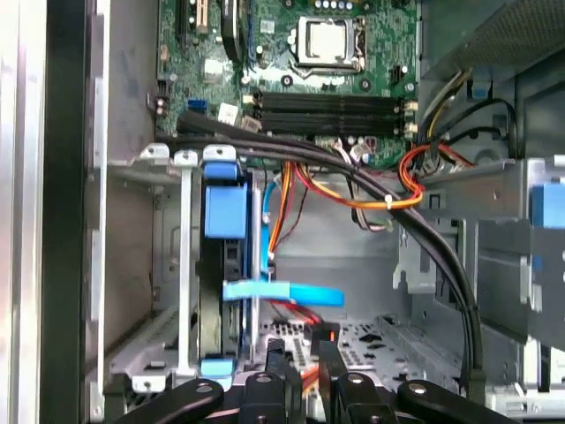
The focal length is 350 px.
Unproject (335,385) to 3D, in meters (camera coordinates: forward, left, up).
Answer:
(0.110, -0.017, -0.054)

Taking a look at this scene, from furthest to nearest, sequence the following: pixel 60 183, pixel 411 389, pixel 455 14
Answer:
pixel 455 14 → pixel 60 183 → pixel 411 389

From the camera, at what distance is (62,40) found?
0.164 m

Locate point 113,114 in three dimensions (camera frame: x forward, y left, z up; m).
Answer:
(0.229, 0.112, 0.067)

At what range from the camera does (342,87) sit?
0.330 m

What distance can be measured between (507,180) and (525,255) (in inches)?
1.84

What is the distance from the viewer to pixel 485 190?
0.743ft

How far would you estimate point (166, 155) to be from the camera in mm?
183

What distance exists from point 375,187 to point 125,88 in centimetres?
19.7

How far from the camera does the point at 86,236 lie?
0.170 meters

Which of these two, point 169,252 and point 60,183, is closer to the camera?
point 60,183

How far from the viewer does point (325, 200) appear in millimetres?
346

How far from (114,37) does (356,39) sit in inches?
8.35

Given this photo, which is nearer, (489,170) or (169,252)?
(489,170)

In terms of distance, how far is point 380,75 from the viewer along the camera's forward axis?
33.2 cm

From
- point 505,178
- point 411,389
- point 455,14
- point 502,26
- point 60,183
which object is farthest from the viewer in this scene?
point 455,14

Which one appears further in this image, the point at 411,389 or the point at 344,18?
the point at 344,18

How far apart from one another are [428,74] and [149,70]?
0.855 ft

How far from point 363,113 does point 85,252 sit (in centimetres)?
25.8

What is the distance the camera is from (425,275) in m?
0.291

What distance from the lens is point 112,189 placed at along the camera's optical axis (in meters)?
0.237

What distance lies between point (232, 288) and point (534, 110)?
12.98 inches

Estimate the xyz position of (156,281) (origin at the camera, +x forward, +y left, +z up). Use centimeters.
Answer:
(33.2, 12.1, -6.2)
